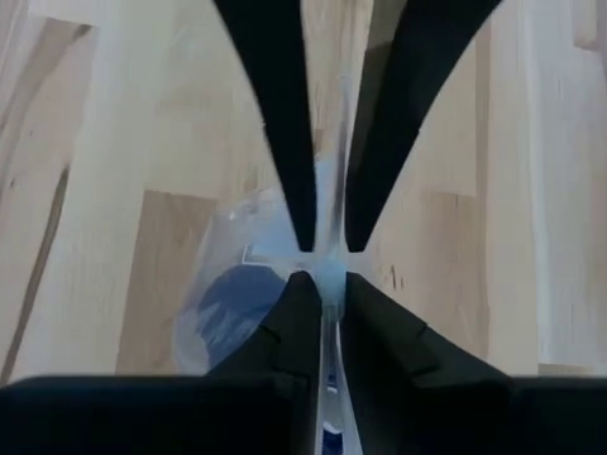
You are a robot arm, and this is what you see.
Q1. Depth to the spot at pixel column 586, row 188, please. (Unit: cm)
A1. about 31.1 centimeters

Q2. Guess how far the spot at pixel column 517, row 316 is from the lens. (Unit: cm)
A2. about 28.0 centimeters

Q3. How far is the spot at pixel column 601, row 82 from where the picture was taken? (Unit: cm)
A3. about 33.4 centimeters

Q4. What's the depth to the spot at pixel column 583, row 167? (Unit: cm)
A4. about 31.5 centimeters

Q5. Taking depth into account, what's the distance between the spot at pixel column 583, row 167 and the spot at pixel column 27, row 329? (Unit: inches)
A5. about 15.2 inches

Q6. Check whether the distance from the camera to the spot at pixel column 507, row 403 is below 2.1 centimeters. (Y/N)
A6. N

